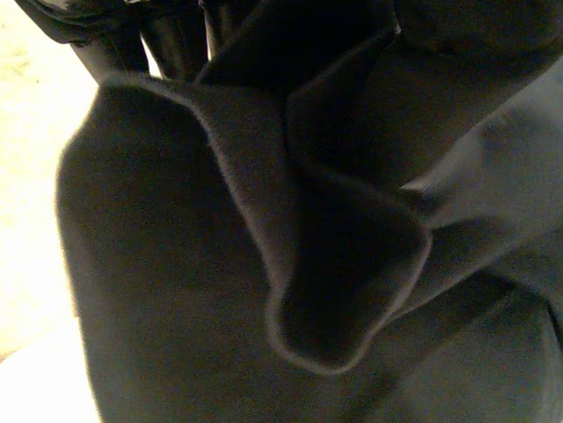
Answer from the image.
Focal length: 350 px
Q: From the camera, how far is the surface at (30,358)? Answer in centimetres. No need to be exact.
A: around 56 cm
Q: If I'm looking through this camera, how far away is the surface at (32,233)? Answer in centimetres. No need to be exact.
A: around 58 cm
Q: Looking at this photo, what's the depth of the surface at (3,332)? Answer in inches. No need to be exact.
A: around 23 in
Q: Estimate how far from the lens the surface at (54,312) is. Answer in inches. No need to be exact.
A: around 24 in
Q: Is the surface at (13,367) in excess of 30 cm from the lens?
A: yes
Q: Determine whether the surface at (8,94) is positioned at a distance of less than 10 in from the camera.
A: no
